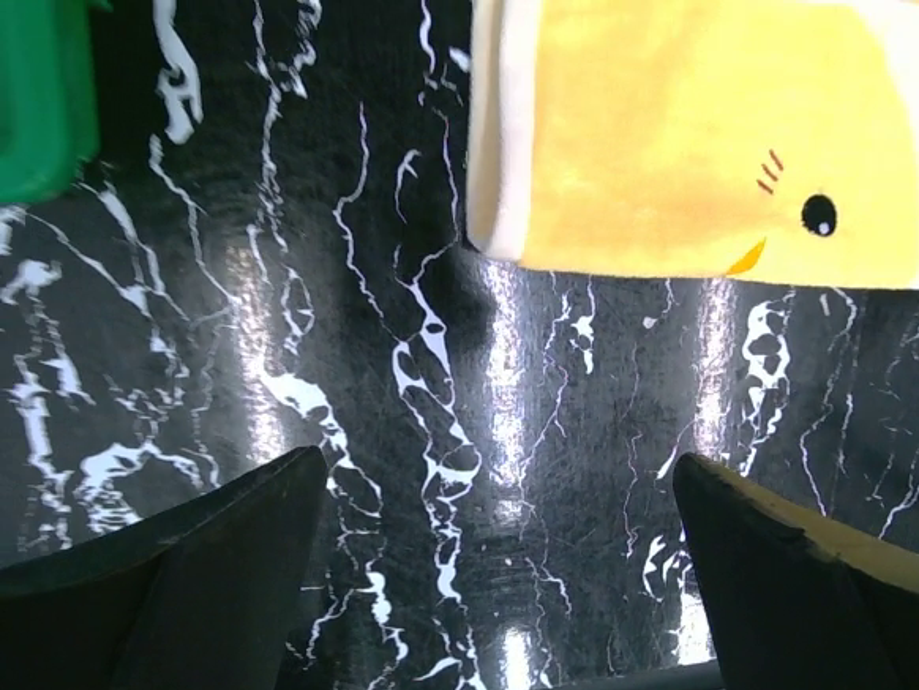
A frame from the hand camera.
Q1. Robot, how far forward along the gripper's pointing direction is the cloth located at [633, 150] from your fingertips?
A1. approximately 152 mm

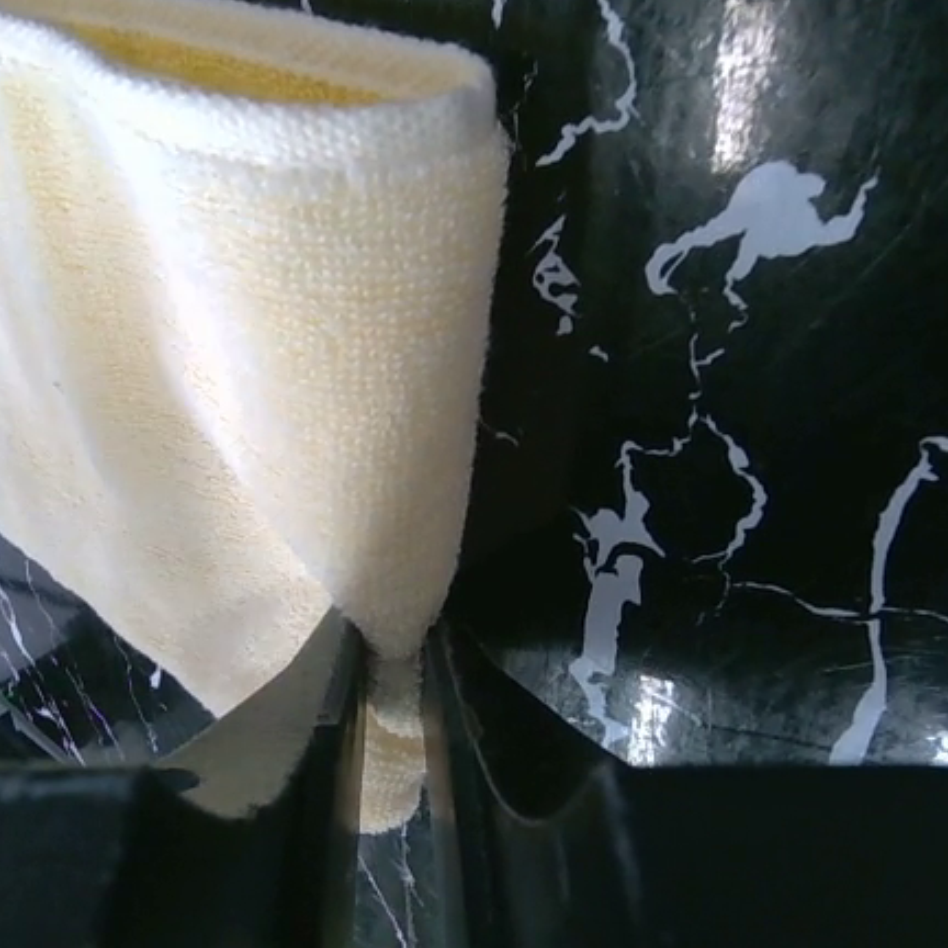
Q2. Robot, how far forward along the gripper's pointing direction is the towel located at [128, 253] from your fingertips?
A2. approximately 35 mm

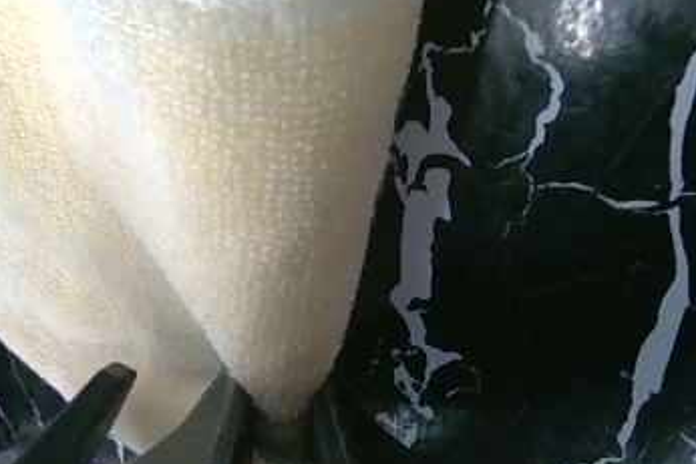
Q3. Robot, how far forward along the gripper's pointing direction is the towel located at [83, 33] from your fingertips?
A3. approximately 6 mm

